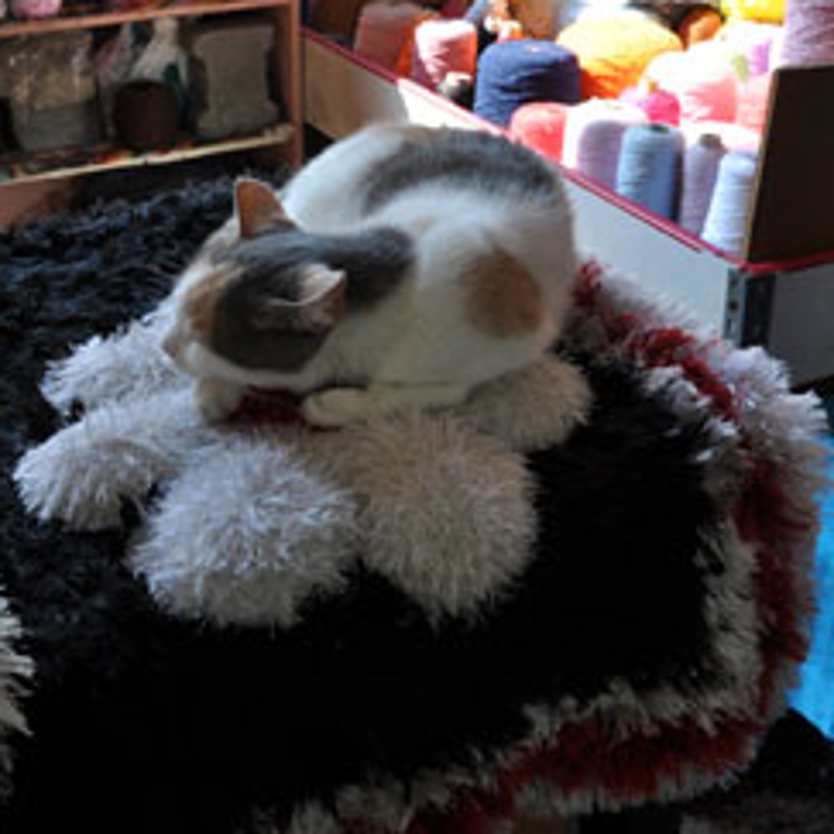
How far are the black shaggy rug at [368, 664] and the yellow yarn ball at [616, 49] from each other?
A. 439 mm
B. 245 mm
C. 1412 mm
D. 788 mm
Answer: C. 1412 mm
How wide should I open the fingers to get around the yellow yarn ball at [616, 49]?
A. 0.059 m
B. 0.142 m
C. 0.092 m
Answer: B. 0.142 m
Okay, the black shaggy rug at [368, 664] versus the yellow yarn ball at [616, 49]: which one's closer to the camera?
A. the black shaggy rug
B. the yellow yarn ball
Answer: A. the black shaggy rug
